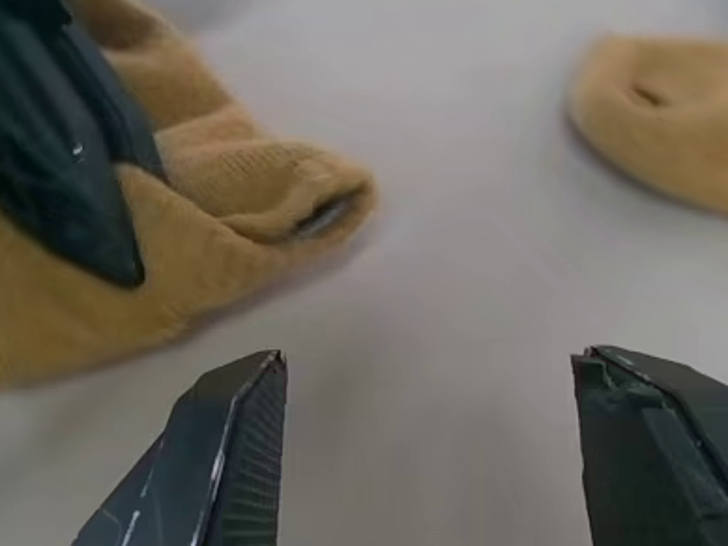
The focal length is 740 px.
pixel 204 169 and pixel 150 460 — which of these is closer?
pixel 150 460

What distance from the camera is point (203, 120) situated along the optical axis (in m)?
0.186

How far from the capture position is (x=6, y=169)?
5.36 inches

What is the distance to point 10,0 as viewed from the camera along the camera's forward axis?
0.149 metres

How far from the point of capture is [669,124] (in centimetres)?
19.8

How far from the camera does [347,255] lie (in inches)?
7.13

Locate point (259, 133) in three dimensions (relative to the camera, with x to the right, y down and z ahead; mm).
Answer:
(-27, -36, 191)

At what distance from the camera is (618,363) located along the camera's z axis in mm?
89

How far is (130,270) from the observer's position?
0.145m

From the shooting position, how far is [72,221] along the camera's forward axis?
139mm

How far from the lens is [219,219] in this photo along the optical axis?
158 millimetres

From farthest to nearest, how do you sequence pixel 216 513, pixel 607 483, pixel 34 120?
1. pixel 34 120
2. pixel 607 483
3. pixel 216 513

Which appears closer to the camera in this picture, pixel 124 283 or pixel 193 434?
pixel 193 434

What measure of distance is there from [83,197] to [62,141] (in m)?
0.011

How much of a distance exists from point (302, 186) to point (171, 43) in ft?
0.219

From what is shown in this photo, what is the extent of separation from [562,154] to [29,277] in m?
0.144

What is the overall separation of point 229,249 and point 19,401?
0.188 ft

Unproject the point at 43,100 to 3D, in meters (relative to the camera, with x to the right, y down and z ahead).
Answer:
(-0.060, -0.032, 0.139)

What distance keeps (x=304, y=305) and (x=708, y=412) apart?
109 millimetres

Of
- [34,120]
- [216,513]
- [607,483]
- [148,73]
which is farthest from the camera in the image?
[148,73]

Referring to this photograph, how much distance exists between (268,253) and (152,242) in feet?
0.078

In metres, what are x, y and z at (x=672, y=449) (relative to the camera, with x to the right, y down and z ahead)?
(0.029, 0.017, 0.069)

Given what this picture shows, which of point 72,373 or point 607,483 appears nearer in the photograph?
point 607,483
